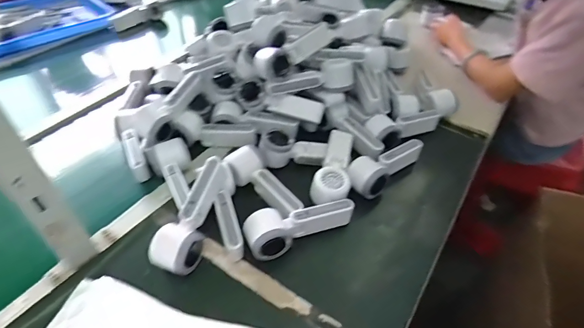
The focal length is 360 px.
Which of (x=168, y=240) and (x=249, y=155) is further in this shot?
(x=249, y=155)

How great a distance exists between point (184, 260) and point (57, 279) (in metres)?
0.183

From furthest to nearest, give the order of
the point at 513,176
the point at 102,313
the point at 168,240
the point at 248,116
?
the point at 513,176
the point at 248,116
the point at 168,240
the point at 102,313

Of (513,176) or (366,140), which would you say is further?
(513,176)

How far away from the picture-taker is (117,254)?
0.522m

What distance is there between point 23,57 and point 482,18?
4.435 ft

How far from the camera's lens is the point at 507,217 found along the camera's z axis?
4.077ft

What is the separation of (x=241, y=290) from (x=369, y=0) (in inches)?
46.14

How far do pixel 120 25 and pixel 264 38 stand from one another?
64.3 cm

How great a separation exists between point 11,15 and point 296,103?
93.1 cm

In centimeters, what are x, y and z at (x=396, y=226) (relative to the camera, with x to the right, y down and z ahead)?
(16.5, 9.8, 57.1)

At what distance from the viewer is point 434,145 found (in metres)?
0.805

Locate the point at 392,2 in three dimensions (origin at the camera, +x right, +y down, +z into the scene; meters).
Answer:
(0.344, -0.552, 1.243)

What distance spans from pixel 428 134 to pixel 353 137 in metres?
0.229

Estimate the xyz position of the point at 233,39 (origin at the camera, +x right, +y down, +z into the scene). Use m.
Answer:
(-0.117, -0.251, 0.731)

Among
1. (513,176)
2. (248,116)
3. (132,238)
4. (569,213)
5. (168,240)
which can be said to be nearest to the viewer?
(168,240)

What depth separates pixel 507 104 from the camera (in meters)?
0.874

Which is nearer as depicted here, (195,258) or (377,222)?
(195,258)

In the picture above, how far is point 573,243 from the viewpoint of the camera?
3.205ft

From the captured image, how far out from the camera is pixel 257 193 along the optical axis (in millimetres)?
609

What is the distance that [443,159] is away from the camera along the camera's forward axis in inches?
31.82

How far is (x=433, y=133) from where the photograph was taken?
0.793m

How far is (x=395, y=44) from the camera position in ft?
2.867
